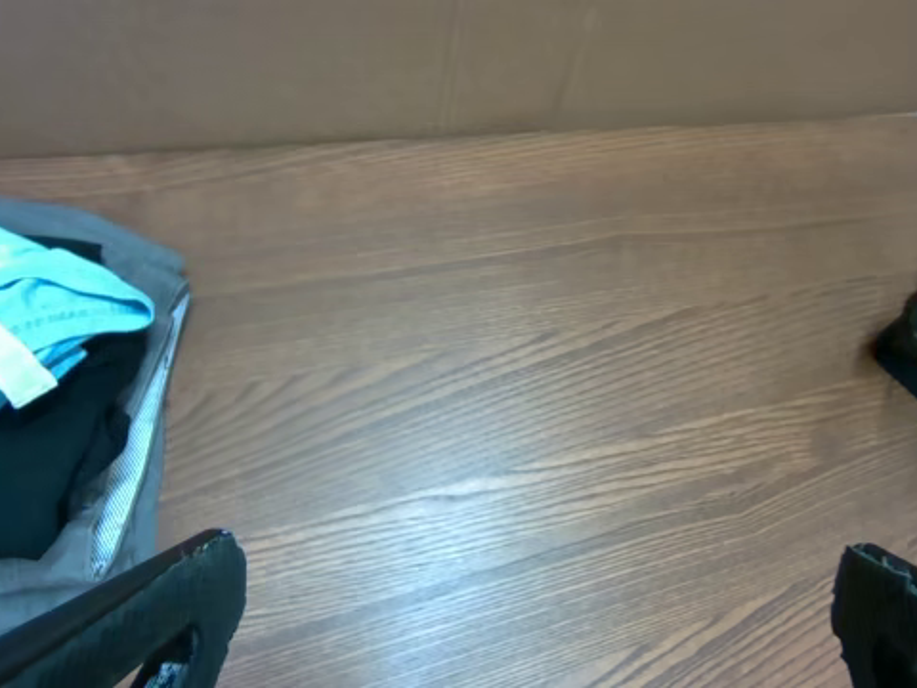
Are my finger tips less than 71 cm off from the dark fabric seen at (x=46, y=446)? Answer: yep
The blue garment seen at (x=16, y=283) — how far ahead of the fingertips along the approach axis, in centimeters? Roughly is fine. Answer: Ignoring sideways offset, the blue garment seen at (x=16, y=283) is ahead of the fingertips along the gripper's pointing direction by 27 cm.
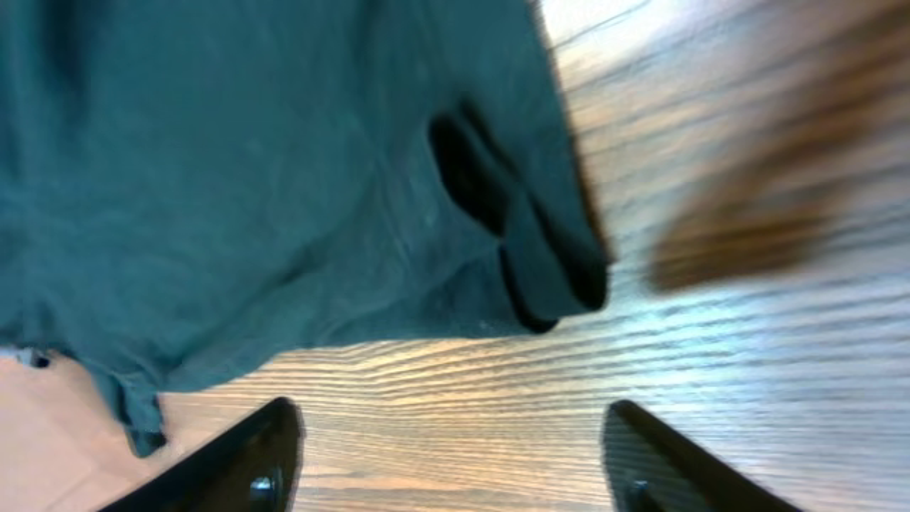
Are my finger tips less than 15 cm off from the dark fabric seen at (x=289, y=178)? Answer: yep
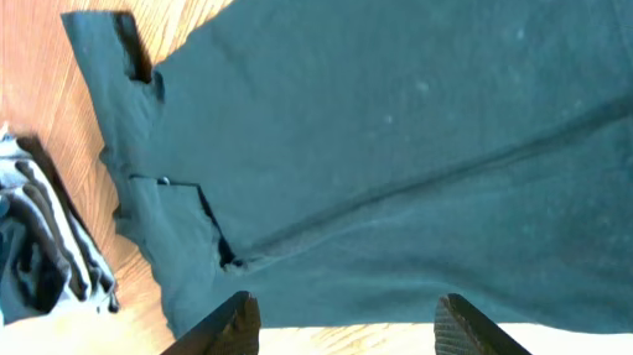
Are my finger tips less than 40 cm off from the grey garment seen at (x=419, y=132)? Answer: yep
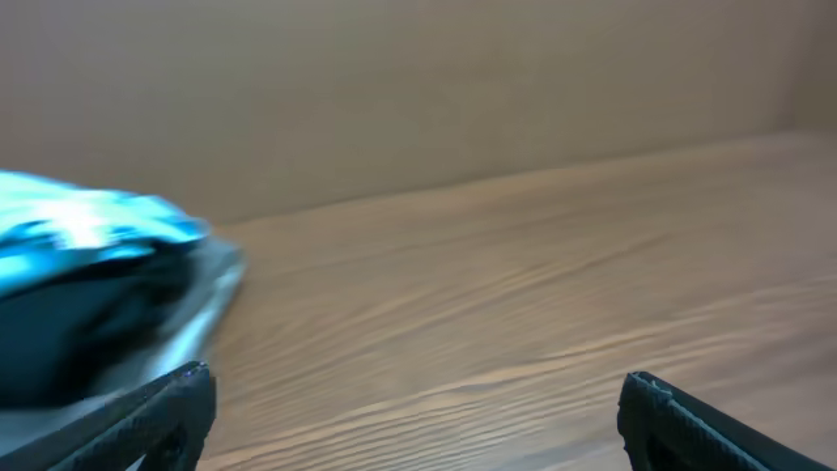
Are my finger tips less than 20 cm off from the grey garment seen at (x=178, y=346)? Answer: nope
